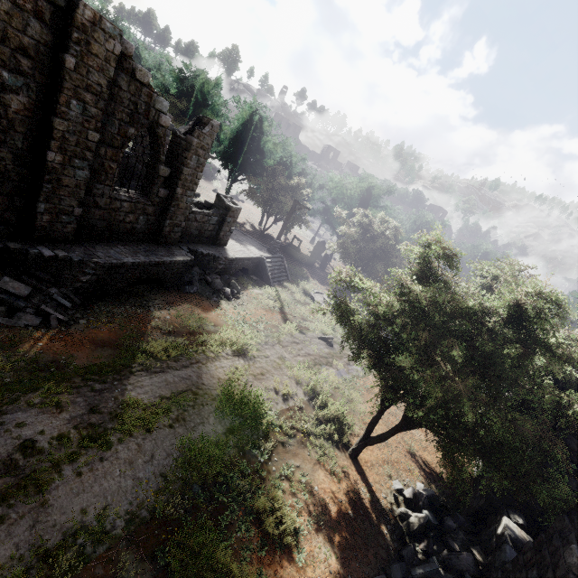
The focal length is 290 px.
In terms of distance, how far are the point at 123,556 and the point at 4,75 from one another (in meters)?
11.2

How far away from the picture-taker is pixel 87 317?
32.2 feet

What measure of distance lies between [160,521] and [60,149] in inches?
412

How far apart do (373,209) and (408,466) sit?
34.8 m

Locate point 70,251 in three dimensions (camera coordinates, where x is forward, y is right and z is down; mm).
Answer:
(10250, -7736, -1329)

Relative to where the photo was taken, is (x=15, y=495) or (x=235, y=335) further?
(x=235, y=335)

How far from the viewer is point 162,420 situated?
24.7ft

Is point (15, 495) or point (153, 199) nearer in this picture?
point (15, 495)

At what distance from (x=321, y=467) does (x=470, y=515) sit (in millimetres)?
5434

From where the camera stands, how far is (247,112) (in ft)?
105

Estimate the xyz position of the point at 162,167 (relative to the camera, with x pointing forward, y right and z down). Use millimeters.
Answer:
(12617, -5540, -5303)

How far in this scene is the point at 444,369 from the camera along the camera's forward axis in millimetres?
6375

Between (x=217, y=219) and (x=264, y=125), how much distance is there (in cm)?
2228

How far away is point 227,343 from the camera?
40.4ft

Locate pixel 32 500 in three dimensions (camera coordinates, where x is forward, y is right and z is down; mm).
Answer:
(4953, -4404, 3630)

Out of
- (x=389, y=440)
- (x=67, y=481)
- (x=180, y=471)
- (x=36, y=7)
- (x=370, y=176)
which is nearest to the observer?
(x=67, y=481)

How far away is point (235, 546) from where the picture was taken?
19.4 feet

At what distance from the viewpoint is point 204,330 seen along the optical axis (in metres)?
12.6

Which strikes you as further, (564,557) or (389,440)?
(389,440)

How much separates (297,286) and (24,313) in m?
18.1

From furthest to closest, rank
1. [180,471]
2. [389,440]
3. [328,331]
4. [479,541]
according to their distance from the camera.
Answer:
1. [328,331]
2. [389,440]
3. [479,541]
4. [180,471]

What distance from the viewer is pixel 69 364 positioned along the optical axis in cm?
774

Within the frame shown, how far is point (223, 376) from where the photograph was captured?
10422 millimetres
